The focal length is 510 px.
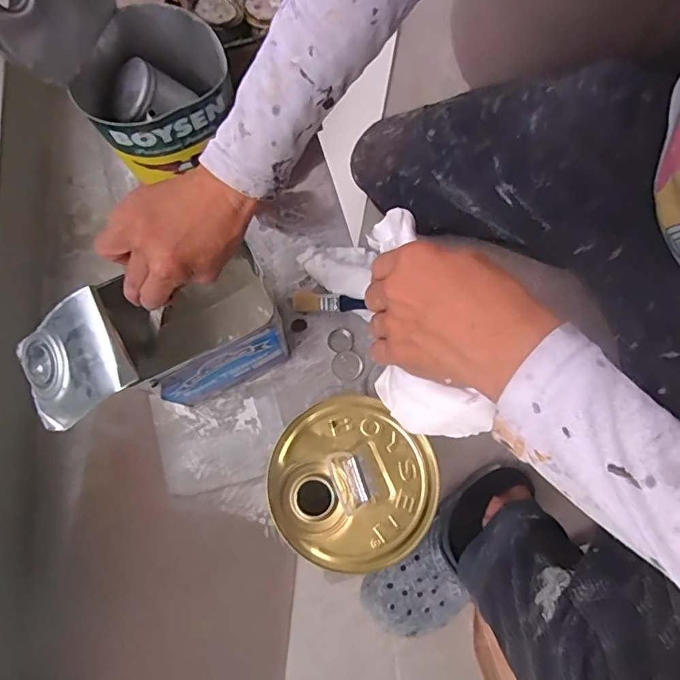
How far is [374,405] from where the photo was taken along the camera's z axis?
1.645 ft

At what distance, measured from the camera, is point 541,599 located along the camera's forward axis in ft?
1.240

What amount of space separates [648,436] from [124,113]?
657 millimetres

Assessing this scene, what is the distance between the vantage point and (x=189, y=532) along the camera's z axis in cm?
70.9

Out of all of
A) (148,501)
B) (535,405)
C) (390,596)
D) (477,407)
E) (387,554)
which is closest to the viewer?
(535,405)

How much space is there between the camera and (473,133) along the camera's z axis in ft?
1.783

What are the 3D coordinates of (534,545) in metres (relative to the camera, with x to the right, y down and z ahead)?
(0.176, 0.186, 0.463)

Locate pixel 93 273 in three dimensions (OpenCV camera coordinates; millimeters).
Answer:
(-348, -94, 721)

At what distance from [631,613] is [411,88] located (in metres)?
0.772

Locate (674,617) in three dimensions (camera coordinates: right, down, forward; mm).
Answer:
(171, 142, 262)

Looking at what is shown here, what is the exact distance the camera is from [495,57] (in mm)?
738

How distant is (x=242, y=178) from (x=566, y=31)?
0.514 metres

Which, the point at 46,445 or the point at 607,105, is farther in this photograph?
the point at 46,445

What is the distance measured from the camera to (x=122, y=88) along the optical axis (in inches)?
24.58

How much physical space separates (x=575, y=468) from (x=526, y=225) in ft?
1.041

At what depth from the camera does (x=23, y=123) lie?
2.204 feet

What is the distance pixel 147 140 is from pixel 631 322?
1.727 ft

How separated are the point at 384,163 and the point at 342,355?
255 millimetres

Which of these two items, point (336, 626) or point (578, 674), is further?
point (336, 626)

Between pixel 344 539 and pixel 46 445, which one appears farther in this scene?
pixel 46 445

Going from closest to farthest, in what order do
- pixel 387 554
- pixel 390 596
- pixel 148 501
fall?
pixel 387 554
pixel 390 596
pixel 148 501

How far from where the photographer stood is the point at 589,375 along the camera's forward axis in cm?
24.8

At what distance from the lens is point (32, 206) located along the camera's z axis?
693mm
